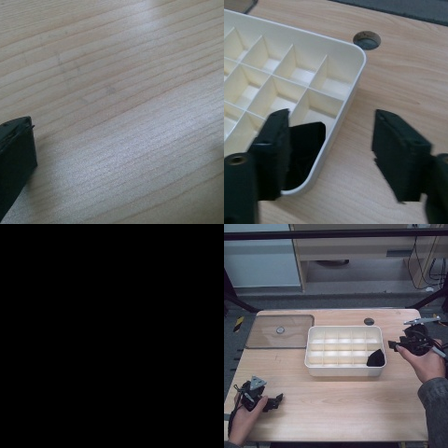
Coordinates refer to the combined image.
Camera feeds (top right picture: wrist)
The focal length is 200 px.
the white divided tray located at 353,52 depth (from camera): 27 centimeters
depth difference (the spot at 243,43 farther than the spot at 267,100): 6 centimeters
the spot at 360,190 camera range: 25 centimeters
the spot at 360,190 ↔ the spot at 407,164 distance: 20 centimeters
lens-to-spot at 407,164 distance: 7 centimeters
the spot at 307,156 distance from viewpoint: 21 centimeters
